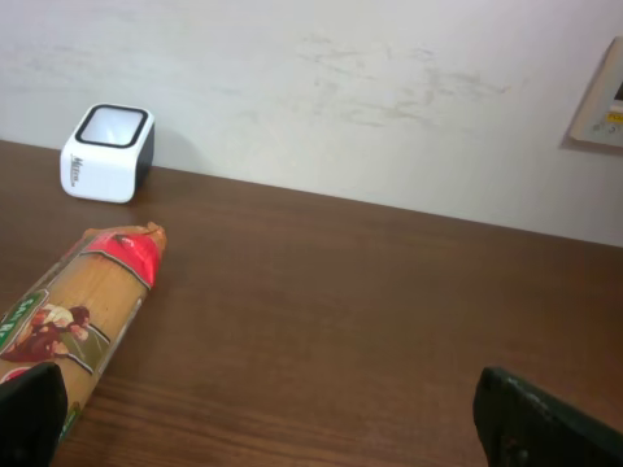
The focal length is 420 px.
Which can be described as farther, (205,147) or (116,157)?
(205,147)

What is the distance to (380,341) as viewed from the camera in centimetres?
37.4

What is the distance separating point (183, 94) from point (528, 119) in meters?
0.467

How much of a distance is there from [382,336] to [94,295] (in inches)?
9.55

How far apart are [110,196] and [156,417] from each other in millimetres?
314

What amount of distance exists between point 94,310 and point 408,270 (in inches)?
13.16

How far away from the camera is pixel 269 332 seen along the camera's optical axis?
1.167 feet

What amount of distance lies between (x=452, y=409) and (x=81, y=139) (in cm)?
48.0

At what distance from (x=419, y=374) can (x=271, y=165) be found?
1.222 feet

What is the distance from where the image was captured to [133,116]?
53.0 cm

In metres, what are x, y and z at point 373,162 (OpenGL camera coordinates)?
(0.087, 0.101, -0.616)

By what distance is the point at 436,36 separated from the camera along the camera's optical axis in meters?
0.538

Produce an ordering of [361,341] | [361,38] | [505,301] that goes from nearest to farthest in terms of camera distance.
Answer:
[361,341] → [505,301] → [361,38]

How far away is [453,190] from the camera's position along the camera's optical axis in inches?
24.95

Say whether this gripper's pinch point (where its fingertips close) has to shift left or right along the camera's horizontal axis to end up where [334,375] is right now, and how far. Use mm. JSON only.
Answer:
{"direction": "right", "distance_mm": 27}

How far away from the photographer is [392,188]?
634 millimetres

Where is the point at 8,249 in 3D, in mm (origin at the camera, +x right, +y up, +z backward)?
(-295, -16, -380)

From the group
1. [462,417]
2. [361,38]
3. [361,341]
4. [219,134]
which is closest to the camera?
[462,417]

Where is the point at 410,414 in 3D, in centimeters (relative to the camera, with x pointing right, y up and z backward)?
(7.1, -13.1, -31.3)

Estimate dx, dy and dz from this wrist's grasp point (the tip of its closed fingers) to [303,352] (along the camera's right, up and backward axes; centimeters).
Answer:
(0.2, -6.2, -25.0)

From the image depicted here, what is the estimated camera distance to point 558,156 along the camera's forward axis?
0.609 meters

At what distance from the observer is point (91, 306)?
28.7 centimetres

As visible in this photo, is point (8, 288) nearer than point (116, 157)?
Yes

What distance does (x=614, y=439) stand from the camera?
6.7cm

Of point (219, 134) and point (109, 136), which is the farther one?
point (219, 134)

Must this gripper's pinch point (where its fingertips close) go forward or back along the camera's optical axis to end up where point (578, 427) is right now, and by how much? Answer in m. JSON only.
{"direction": "back", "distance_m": 0.024}

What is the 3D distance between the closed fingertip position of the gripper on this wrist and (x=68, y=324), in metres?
0.229
